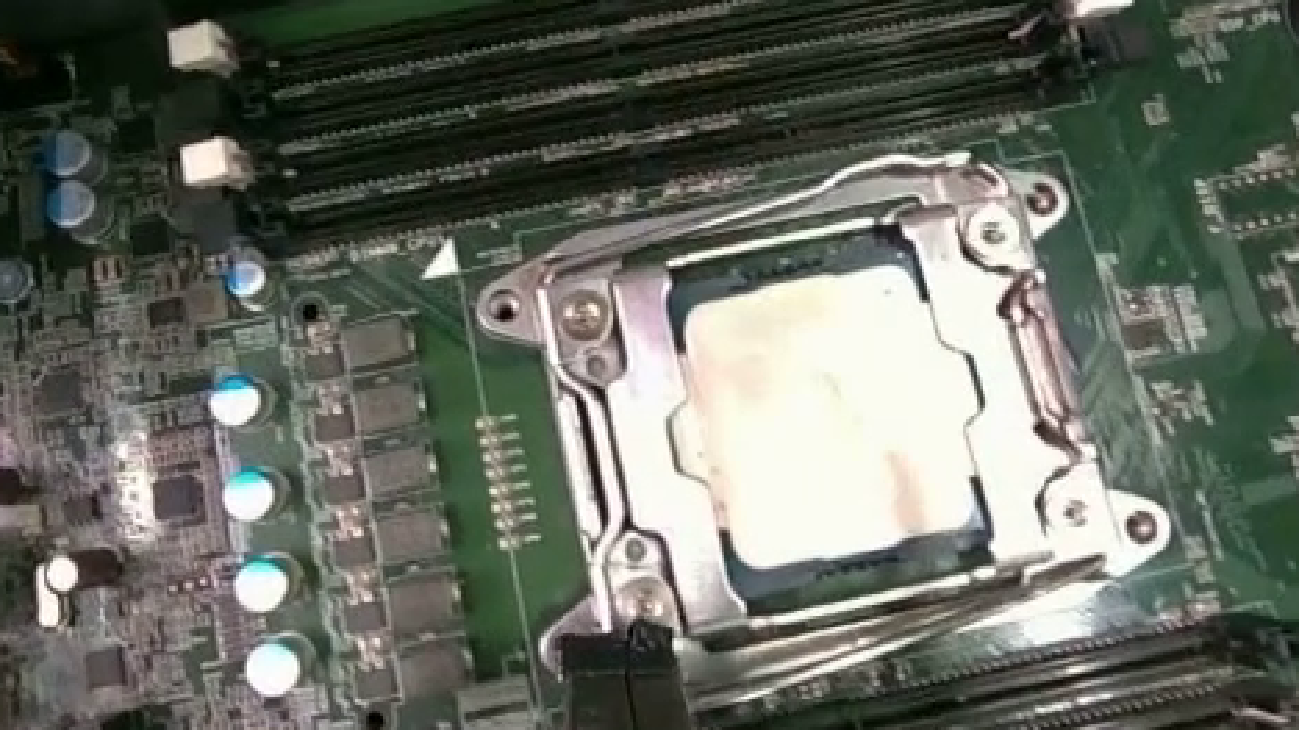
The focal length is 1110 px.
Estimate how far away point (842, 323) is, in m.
0.177
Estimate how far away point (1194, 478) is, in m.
0.179
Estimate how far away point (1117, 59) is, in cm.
17.6
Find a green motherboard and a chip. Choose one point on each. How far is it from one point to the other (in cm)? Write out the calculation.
Green motherboard: at (1244, 259), depth ≈ 18.7 cm
Chip: at (376, 342), depth ≈ 17.8 cm
Difference in the image plane ≈ 14.8 cm
Depth difference = 18.7 - 17.8 = 0.9 cm
Straight-line distance = √(difference in the image plane² + depth difference²) = √(14.8² + 0.9²) = 14.8 cm
